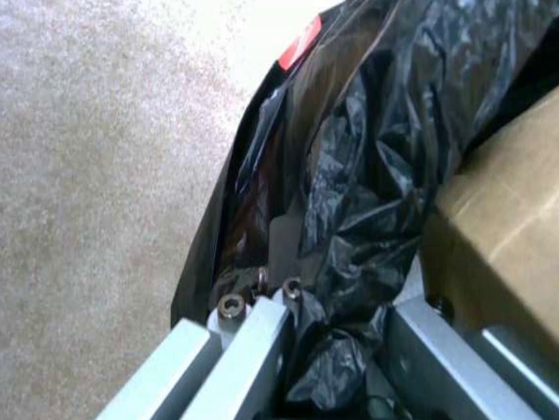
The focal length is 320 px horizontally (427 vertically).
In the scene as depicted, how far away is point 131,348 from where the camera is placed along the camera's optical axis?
32.2 centimetres

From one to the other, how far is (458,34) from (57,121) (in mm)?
412

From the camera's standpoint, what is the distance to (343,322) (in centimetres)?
8.4

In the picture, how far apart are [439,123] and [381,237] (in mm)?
24

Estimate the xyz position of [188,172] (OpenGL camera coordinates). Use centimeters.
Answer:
(-11.6, 3.6, -40.6)

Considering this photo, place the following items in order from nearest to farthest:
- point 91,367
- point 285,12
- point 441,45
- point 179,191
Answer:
point 441,45 → point 91,367 → point 179,191 → point 285,12

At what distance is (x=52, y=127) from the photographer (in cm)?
35.6

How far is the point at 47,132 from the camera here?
0.352m

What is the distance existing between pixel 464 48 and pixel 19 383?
368 mm

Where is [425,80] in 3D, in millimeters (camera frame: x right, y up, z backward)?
(34, 23, -73)

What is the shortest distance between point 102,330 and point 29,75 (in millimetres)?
238

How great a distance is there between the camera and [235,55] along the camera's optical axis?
0.506m

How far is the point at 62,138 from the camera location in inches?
14.03

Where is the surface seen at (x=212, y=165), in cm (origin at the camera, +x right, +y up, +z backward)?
(-8.9, 4.4, -42.4)

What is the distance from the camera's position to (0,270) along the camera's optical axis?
0.978ft

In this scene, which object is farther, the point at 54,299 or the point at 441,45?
the point at 54,299

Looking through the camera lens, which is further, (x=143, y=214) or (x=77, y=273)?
(x=143, y=214)

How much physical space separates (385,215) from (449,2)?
1.62 inches

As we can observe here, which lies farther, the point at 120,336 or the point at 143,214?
the point at 143,214

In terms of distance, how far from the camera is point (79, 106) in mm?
376

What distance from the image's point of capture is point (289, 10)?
60.2cm

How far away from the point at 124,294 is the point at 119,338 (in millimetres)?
33

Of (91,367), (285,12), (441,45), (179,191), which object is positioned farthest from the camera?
(285,12)
